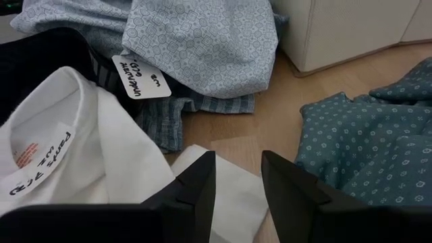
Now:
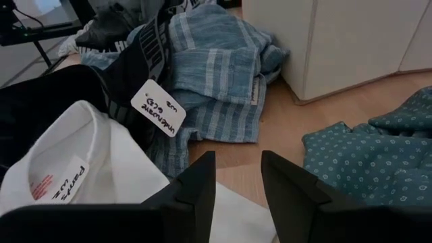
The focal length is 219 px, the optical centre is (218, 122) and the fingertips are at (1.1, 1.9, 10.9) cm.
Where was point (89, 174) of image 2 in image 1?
[75, 140]
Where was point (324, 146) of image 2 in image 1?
[323, 115]
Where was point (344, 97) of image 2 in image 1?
[344, 69]
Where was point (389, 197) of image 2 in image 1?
[390, 162]
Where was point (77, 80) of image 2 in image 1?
[62, 44]
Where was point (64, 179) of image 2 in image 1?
[50, 147]
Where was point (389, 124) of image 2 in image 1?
[391, 94]
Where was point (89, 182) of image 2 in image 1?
[76, 148]
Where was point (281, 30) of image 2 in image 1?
out of view
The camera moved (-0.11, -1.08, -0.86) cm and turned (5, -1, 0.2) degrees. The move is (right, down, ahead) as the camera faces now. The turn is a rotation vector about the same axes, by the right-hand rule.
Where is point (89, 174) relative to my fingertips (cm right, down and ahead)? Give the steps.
Match in image 1: (75, 140)
Lens distortion: small, but the point shifts too little to triangulate reliably
Depth by eye ≈ 14.8 cm
Right of the camera = (x − centre x) × depth ÷ focal length = (89 − 218) × 14.8 ÷ 219 = -8.7 cm
Down from the camera = (y − centre y) × depth ÷ focal length = (174 − 122) × 14.8 ÷ 219 = 3.5 cm
Offset = (right, down, depth) − fingertips = (-8.7, 3.5, 14.8) − (1.1, 1.9, 10.9) = (-9.8, 1.6, 3.9) cm
Would closing now pinch that exact spot? no
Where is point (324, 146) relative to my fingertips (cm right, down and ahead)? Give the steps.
Match in image 1: (323, 115)
Lens distortion: small
Corrected for the turn = (323, 115) rotated by (-5, 1, -0.2) degrees = (328, 134)
Disparity in y = 134 − 146 = -12 px
Pixels from centre = 134 − 122 = 12 px
Depth = (focal length × move down − pixels from centre × move ahead) ÷ disparity = (219 × (-1.08) − 12 × (-0.86)) ÷ (-12) = (-236.52 − (-10.32)) ÷ (-12) = -226.2 ÷ (-12) = 18.8 cm
Right of the camera = (x − centre x) × depth ÷ focal length = (324 − 218) × 18.8 ÷ 219 = 9.1 cm
Down from the camera = (y − centre y) × depth ÷ focal length = (146 − 122) × 18.8 ÷ 219 = 2.1 cm
Offset = (right, down, depth) − fingertips = (9.1, 2.1, 18.8) − (1.1, 1.9, 10.9) = (8.0, 0.2, 7.9) cm
Would closing now pinch that exact spot? no
